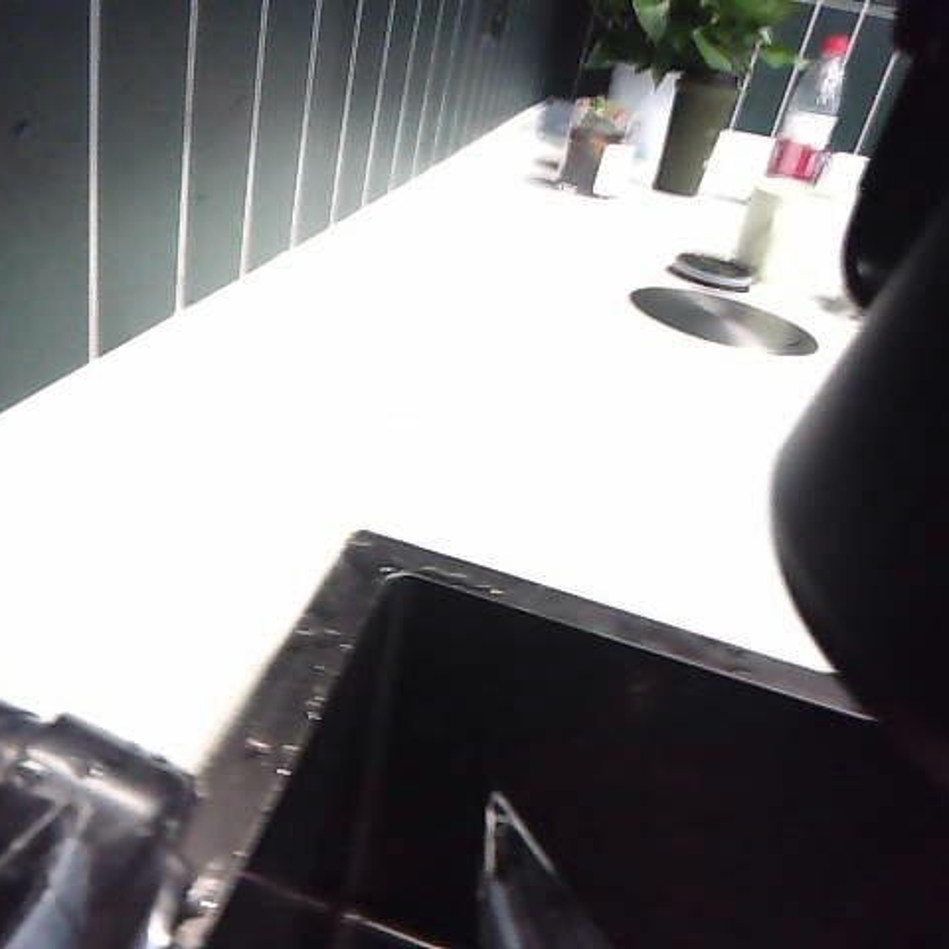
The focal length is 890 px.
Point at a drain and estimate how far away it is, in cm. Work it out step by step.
Position in the image: (714, 317)
Edge pixels: (631, 297), (817, 344)
Span in pixels = sqrt((817 - 631)**2 + (344 - 297)**2) = 192 px
Actual span ~ 15.9 cm
Depth = focal length * actual span / span in pixels = 890 * 15.9 / 192 = 73.7 cm
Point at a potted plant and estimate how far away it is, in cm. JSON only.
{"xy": [704, 40], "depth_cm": 122.3}
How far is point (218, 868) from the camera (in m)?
0.24
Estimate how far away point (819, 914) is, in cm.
38.6
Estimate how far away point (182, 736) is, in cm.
28.7
